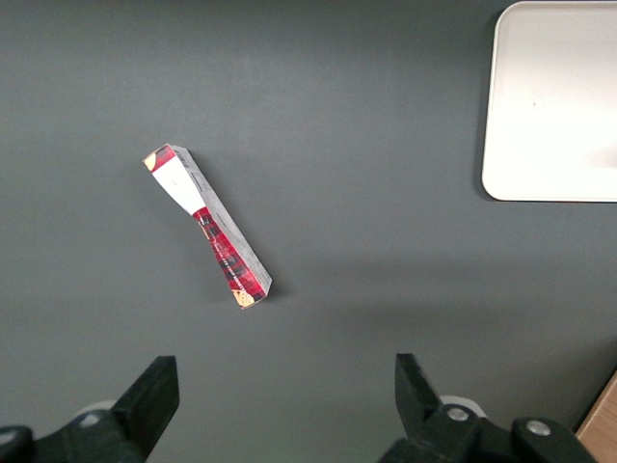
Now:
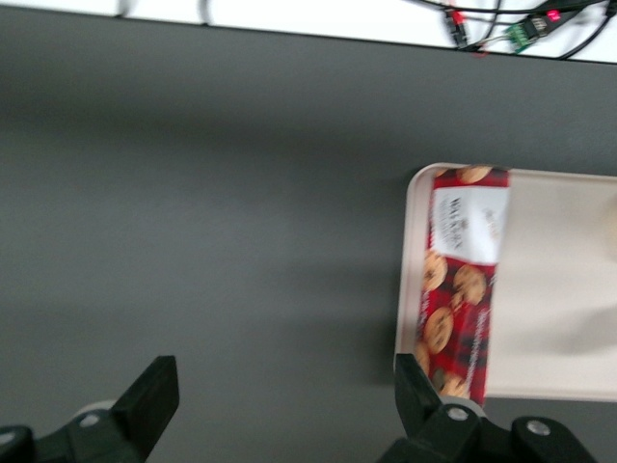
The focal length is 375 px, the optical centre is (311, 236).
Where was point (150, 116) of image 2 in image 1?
out of view
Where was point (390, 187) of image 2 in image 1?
[480, 28]
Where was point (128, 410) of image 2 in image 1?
on the gripper
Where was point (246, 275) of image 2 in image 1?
[361, 110]
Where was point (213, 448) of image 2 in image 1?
[338, 250]
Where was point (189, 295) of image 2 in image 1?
[316, 128]
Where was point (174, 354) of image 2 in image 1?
[306, 177]
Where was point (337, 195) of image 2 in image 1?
[435, 37]
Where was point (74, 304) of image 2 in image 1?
[228, 139]
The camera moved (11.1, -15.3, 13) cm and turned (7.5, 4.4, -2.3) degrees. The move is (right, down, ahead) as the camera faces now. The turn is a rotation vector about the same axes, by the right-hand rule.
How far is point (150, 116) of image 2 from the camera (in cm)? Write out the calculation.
In image 1: out of view, so can't triangulate
Depth by eye ~ 41.8 cm
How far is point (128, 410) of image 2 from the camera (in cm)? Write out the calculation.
In image 1: it moves with the camera, so can't triangulate
Depth by eye ~ 11.3 cm
